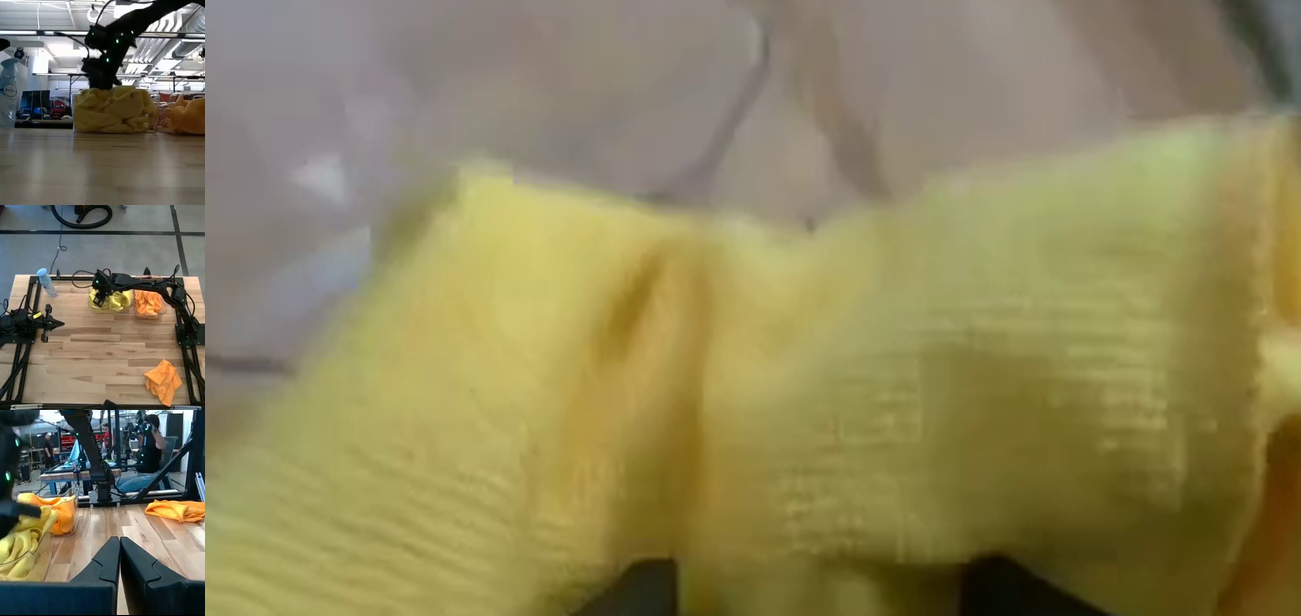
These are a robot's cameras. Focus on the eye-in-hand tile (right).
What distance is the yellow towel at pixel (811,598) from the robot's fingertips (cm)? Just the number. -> 0.4
